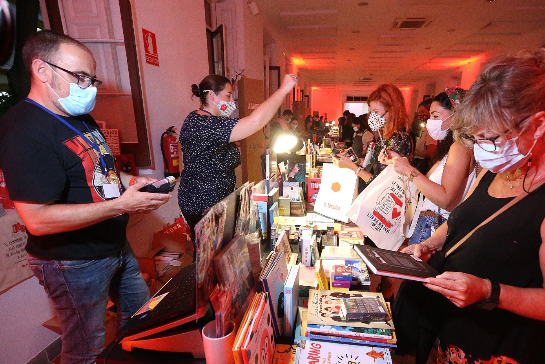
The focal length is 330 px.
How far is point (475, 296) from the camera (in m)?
0.746
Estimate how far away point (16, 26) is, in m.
1.446
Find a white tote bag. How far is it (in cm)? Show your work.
Pixel: (387, 209)
Edges: (378, 247), (392, 167)
Size in pixels = √((392 - 378)² + (247 - 167)²) = 81 px
Actual size ≈ 37.2 cm
Distance from the camera = focal length × actual size / size in pixels = 330 × 37.2 / 81 = 151.6 cm
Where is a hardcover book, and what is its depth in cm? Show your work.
Pixel: (395, 263)
Edges: (354, 250), (436, 275)
Size in pixels = √((436 - 354)² + (275 - 250)²) = 86 px
Actual size ≈ 21.4 cm
Distance from the camera = focal length × actual size / size in pixels = 330 × 21.4 / 86 = 82.1 cm
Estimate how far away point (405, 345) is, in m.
0.958
